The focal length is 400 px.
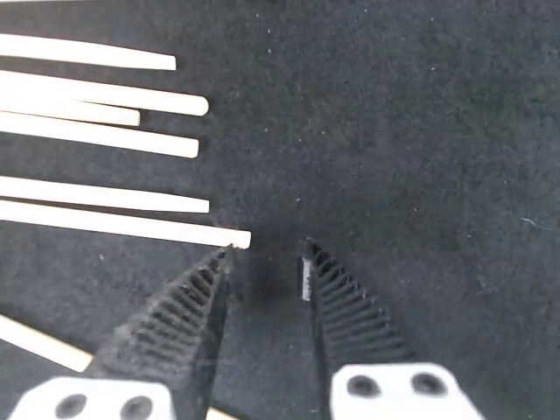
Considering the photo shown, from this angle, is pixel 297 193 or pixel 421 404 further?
pixel 297 193

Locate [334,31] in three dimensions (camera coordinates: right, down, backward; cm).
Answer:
(1.9, -5.6, -12.9)

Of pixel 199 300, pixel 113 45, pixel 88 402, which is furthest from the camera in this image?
pixel 113 45

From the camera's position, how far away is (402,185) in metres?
0.136

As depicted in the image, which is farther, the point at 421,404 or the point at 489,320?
the point at 489,320

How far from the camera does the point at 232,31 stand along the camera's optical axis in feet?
0.415

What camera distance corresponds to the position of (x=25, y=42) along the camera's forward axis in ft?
0.400

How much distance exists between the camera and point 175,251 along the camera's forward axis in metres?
0.131

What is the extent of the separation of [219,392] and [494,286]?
0.341 feet

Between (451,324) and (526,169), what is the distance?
60 mm

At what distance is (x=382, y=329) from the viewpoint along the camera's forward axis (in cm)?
9.3

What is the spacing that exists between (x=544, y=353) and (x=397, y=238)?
0.073 m

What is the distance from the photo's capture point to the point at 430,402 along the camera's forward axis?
0.073m

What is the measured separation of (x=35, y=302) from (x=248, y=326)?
7.0cm

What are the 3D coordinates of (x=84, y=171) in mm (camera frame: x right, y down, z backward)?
(-61, -10, -127)

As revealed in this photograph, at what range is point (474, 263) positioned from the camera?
141mm

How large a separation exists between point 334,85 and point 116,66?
69 mm

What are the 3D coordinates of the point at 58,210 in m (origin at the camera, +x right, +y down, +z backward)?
(-0.069, 0.002, -0.127)

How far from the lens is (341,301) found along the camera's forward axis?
0.335ft

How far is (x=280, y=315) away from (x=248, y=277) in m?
0.017

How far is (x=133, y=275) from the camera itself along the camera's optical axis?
13.1 cm

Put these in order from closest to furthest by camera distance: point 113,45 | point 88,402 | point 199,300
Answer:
point 88,402, point 199,300, point 113,45
